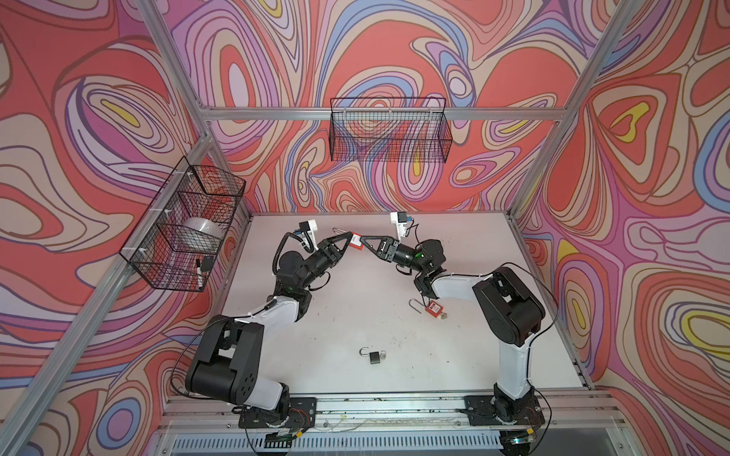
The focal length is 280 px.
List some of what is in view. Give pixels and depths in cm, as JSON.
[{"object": "small black padlock", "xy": [375, 357], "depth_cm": 83.1}, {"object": "white tape roll", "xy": [196, 231], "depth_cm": 70.3}]
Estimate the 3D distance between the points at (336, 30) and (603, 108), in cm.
79.8
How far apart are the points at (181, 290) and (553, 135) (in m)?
1.269
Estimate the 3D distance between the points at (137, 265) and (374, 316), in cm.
65.3
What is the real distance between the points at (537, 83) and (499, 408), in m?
0.949
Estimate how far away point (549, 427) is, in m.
0.686
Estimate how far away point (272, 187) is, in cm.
117.2
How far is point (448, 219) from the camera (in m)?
1.267
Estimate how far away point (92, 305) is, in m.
0.549
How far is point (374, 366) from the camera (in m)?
0.827
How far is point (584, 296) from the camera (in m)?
0.867
